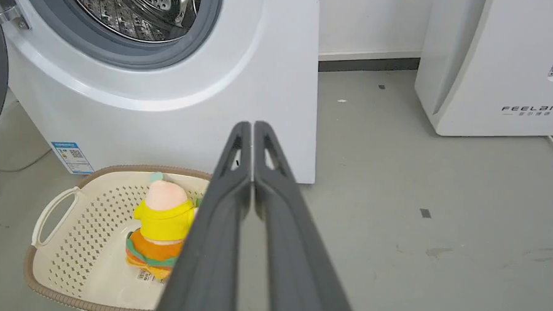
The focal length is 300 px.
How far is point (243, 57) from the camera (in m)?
0.491
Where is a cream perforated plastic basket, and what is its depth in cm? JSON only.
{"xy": [80, 273], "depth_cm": 53.7}
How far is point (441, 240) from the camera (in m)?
0.542
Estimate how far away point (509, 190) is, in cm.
59.7
